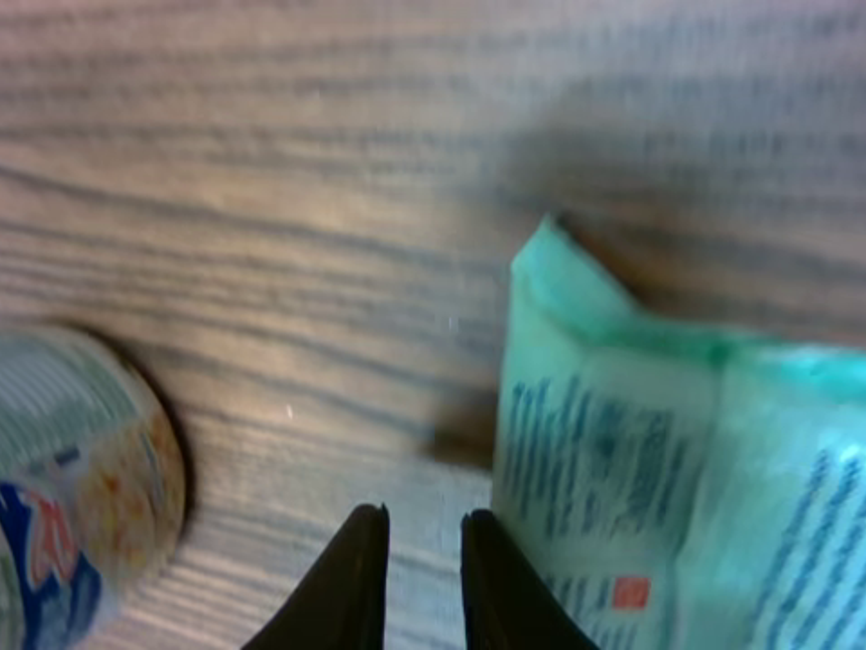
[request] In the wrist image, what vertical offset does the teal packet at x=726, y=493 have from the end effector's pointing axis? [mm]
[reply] up by 7
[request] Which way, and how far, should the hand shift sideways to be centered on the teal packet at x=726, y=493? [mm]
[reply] right by 48
